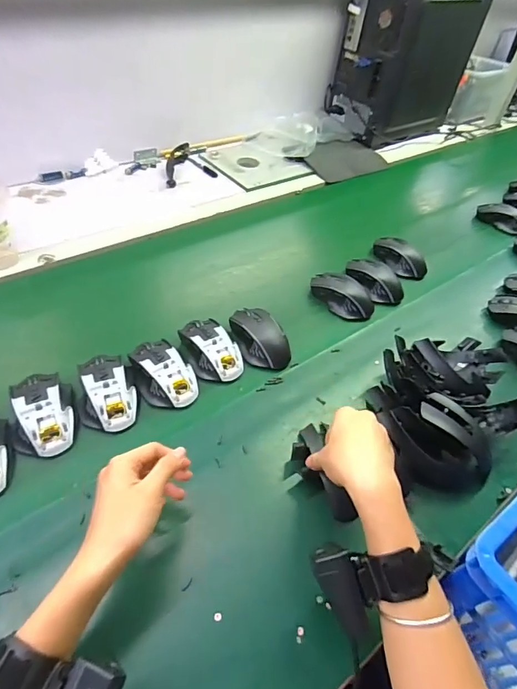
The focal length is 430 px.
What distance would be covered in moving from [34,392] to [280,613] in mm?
368

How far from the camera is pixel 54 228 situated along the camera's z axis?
2.525 feet

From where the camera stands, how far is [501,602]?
1.368ft

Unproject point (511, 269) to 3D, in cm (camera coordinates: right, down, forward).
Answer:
(50.3, -14.9, 85.8)

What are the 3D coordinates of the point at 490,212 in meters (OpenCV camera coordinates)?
(0.530, -0.303, 0.986)

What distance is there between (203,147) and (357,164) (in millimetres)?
402

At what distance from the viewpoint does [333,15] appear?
1.045m

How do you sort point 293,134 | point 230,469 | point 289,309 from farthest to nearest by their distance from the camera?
point 293,134, point 289,309, point 230,469

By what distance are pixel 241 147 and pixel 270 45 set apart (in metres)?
0.276

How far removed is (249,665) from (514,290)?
28.39 inches

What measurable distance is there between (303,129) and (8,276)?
815 mm

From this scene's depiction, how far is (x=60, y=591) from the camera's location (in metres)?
0.313

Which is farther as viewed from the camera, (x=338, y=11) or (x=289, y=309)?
(x=338, y=11)

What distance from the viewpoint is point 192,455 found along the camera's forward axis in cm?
52.0

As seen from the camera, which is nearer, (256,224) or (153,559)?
(153,559)

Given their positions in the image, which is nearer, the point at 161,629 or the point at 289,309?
the point at 161,629

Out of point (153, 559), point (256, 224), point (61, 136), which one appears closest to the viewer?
point (153, 559)

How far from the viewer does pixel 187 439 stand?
0.532 metres

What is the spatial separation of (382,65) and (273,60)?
0.280 m

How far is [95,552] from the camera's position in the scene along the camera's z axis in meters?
0.330

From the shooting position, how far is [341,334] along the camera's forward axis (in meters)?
0.703

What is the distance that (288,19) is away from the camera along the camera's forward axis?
104.2 centimetres

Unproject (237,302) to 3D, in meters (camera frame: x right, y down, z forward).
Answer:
(-0.034, -0.068, 0.694)
